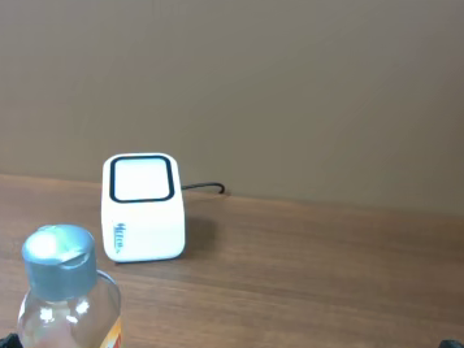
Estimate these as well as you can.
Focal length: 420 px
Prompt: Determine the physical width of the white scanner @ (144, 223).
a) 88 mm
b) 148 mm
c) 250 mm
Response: a

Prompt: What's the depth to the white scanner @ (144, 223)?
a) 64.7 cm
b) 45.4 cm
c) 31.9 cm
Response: b

